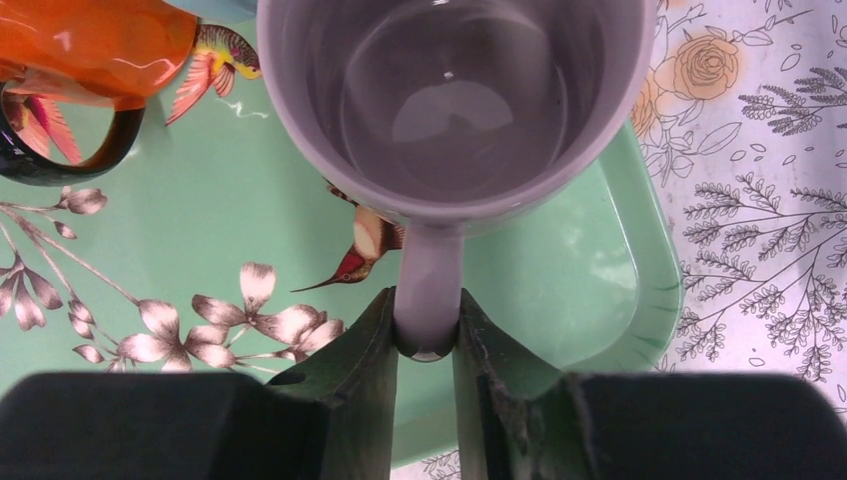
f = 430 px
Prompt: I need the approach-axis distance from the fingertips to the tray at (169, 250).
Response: 0.045 metres

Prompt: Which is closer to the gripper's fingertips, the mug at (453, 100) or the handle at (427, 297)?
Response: the handle

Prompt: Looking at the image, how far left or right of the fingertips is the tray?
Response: 0.120 metres left

